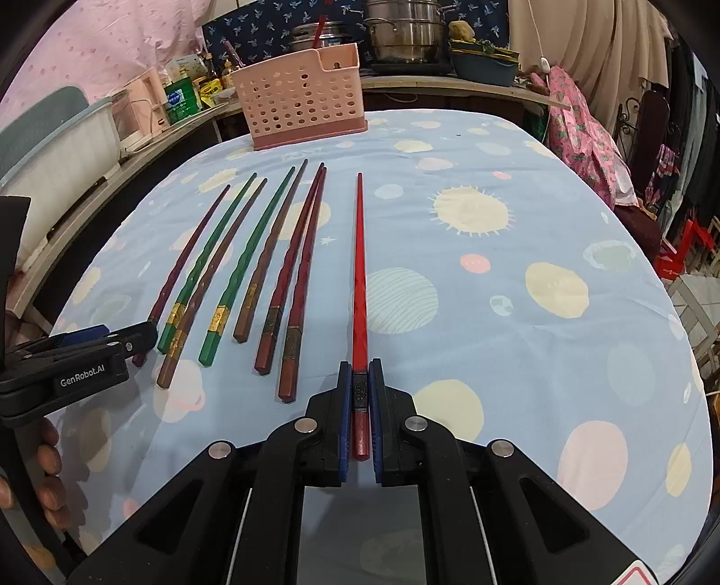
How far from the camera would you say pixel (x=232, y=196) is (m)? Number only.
0.272

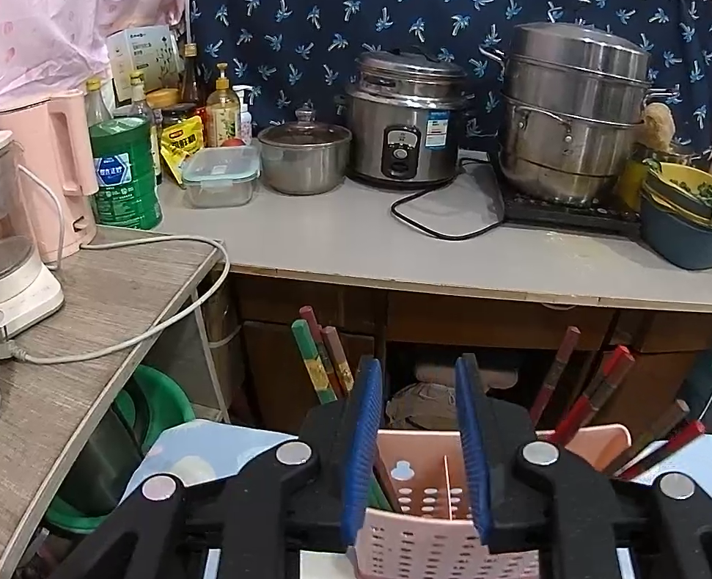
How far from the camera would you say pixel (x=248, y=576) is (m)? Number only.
0.056

